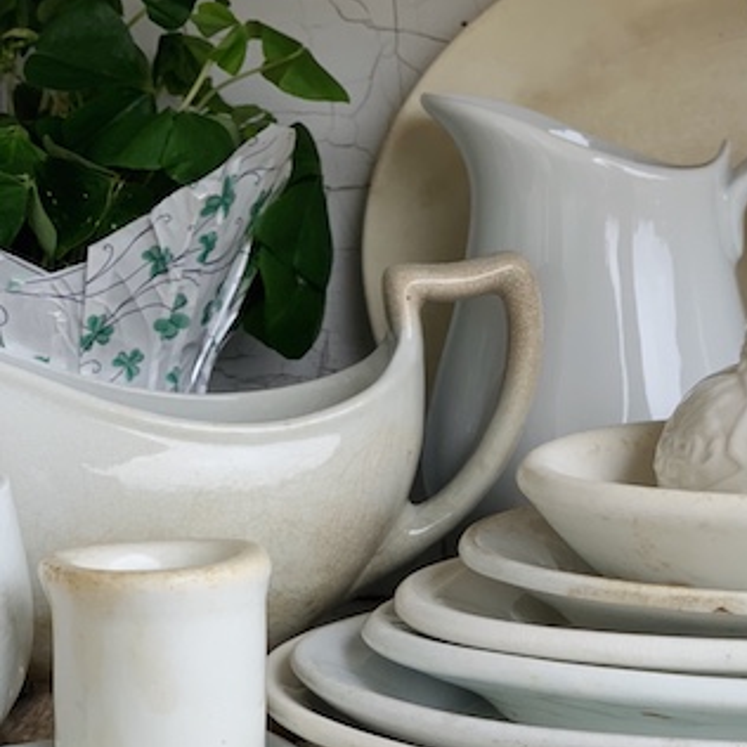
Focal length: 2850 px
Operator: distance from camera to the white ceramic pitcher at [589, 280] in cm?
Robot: 109.7 cm.
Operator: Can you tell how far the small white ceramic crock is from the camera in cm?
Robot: 83.7 cm.
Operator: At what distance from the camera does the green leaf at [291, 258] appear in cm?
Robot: 114.3 cm.
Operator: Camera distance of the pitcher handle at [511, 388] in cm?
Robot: 106.0 cm.
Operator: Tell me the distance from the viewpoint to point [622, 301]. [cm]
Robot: 109.8 cm.
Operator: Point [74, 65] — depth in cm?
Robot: 111.4 cm.
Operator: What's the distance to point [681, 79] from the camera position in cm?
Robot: 119.4 cm.
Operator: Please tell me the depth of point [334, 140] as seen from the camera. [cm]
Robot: 121.8 cm.
